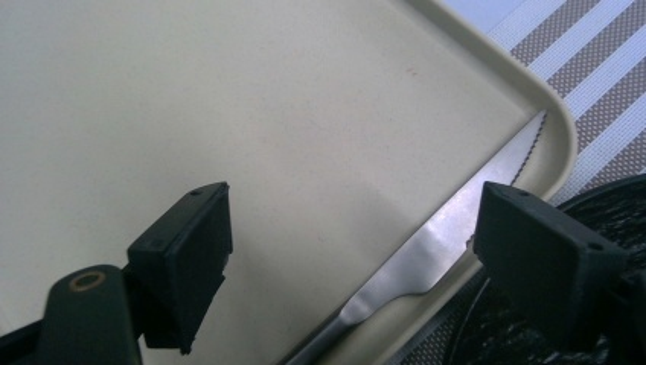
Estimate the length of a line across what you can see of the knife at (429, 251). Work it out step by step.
Real size ≈ 2.0 cm
Endpoints: (413, 235), (447, 269)
Apparent size = sqrt((447 - 413)^2 + (269 - 235)^2) = 48 px
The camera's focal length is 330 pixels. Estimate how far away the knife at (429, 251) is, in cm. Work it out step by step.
Depth = focal length * real size / apparent size = 330 * 2.0 / 48 = 13.8 cm
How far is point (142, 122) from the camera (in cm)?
17.4
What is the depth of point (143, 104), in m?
0.18
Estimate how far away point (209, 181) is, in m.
0.16
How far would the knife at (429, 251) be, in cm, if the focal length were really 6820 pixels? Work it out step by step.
Depth = focal length * real size / apparent size = 6820 * 2.0 / 48 = 284.2 cm
